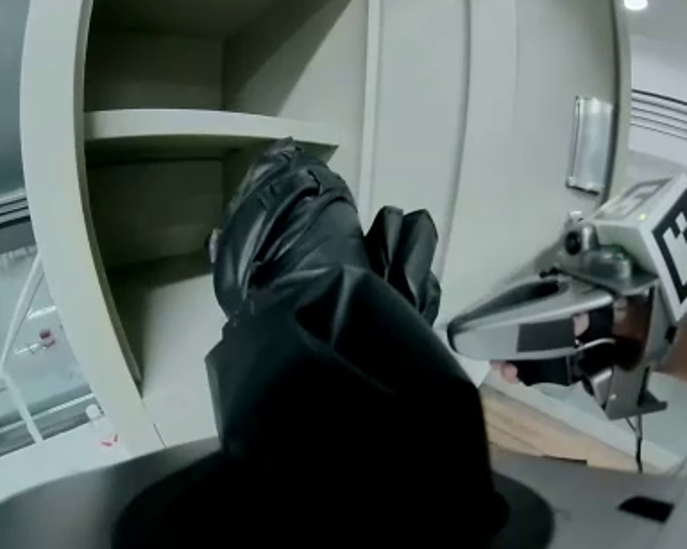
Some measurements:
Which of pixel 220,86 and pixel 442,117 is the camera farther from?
Pixel 220,86
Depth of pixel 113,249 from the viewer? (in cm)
42.1 cm
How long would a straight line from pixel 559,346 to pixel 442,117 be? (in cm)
22.7 cm
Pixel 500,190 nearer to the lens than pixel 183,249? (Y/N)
Y
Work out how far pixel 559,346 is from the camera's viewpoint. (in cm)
14.0 cm
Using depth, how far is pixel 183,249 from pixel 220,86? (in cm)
36.1 cm
